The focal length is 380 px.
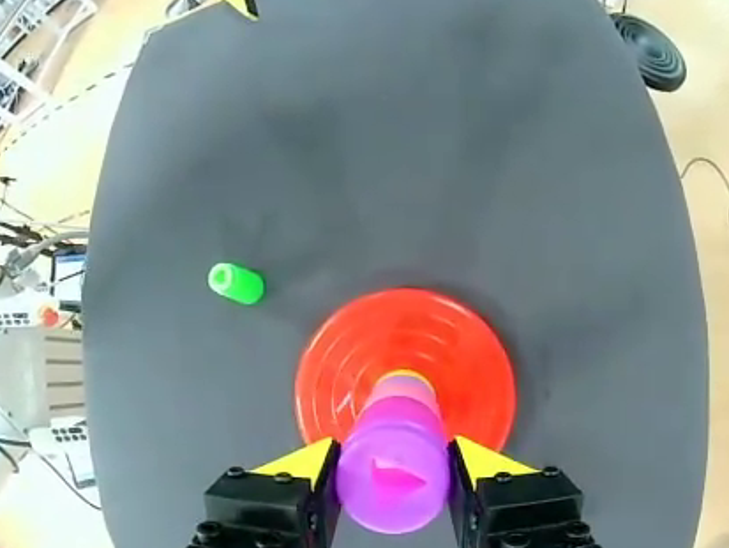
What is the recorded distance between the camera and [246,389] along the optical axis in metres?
0.306

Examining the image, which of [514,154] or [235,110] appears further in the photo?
[235,110]

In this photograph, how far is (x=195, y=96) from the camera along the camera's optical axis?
0.391m

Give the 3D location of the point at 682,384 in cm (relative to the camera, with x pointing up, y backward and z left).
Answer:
(-9.3, -23.1, -28.0)

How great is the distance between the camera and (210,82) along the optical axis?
1.283 feet

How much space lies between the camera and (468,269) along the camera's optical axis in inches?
11.46

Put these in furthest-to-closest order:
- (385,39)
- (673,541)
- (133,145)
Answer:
(133,145), (385,39), (673,541)

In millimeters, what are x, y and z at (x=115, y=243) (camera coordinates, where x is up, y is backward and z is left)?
(43, -371, 297)

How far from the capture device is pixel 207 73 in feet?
1.300

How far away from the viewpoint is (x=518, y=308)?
0.910 ft

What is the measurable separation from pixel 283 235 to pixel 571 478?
0.326 m

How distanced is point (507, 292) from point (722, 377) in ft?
4.166

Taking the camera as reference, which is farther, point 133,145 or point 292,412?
point 133,145

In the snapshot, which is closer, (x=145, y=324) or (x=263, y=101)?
(x=145, y=324)

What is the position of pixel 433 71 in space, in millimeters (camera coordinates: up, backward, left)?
(208, -336, -64)

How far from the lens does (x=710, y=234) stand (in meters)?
0.913

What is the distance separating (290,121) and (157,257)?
0.638 ft

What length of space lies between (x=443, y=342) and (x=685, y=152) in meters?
1.476

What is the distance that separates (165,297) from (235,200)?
4.74 inches

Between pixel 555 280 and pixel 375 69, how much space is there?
0.892ft

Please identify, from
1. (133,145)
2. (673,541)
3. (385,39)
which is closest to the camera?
(673,541)

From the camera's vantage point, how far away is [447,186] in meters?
0.308

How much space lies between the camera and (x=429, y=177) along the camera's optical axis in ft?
1.027
